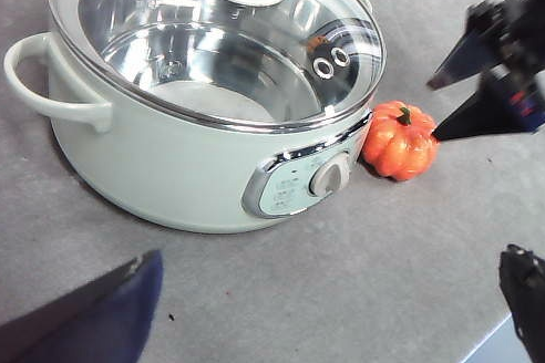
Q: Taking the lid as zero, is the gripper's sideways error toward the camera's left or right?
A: right
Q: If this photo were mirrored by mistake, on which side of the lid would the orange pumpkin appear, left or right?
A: left
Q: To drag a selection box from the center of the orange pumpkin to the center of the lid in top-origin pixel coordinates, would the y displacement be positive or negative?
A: negative
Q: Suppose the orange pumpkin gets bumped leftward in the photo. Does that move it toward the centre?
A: yes
